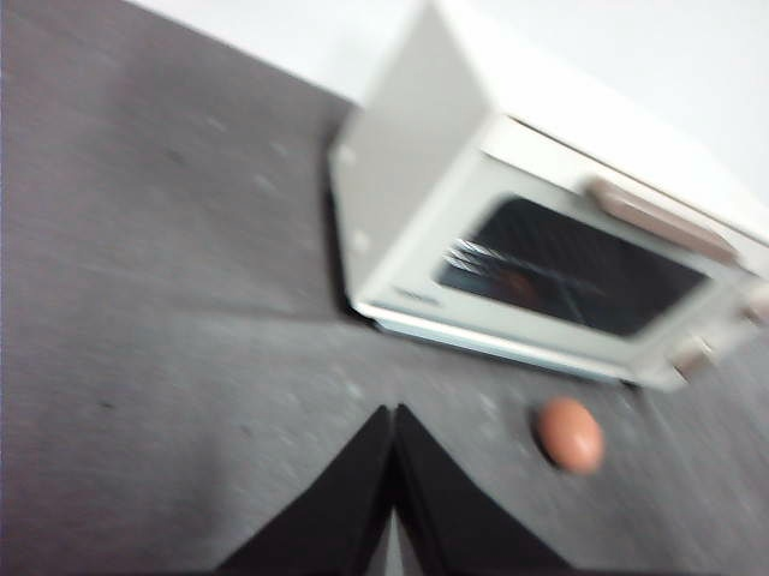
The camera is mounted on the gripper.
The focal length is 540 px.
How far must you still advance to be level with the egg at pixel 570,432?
254 millimetres ahead.
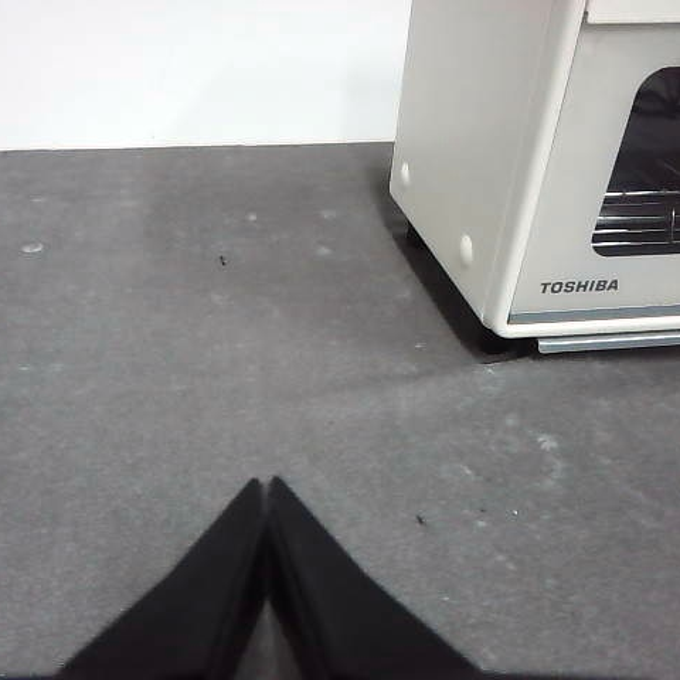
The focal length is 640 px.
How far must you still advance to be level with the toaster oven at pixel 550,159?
194 millimetres ahead.
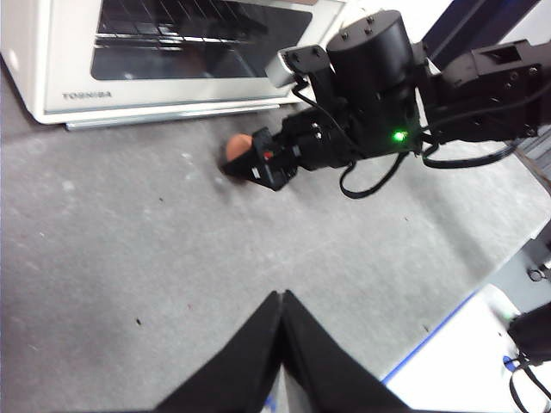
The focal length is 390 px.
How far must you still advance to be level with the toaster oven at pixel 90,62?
236 millimetres ahead.
